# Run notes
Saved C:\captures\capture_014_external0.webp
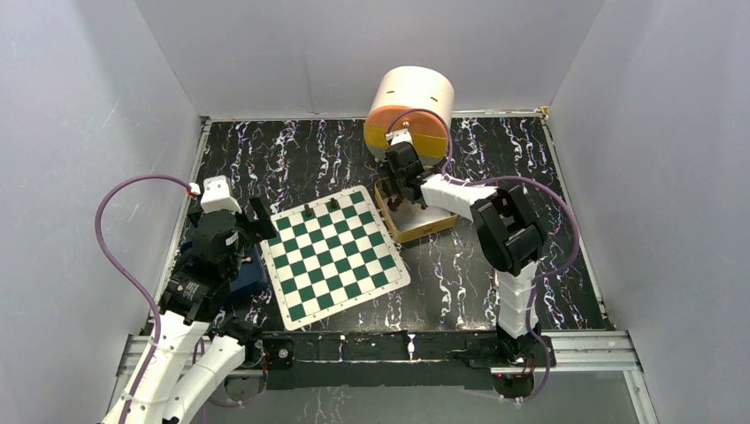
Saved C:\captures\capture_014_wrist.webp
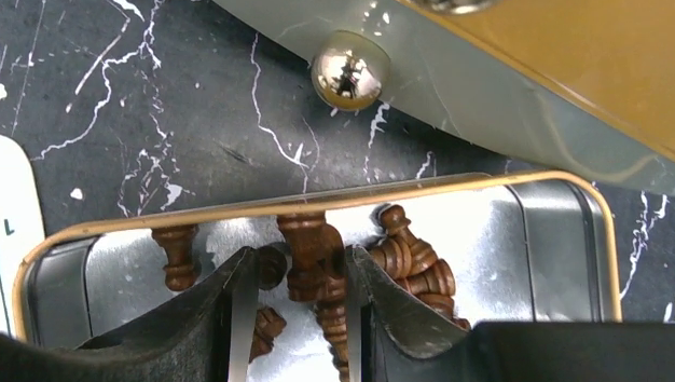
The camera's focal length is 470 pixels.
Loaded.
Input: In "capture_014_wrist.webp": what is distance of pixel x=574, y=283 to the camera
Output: ~17.4 cm
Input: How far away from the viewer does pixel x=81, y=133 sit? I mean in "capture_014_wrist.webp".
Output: ~17.9 cm
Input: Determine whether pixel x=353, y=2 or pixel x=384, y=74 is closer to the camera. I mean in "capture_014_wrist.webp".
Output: Pixel x=353, y=2
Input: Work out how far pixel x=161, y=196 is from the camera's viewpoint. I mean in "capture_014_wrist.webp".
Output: ~18.3 cm
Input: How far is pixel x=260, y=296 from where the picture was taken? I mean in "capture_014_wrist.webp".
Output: ~18.5 cm
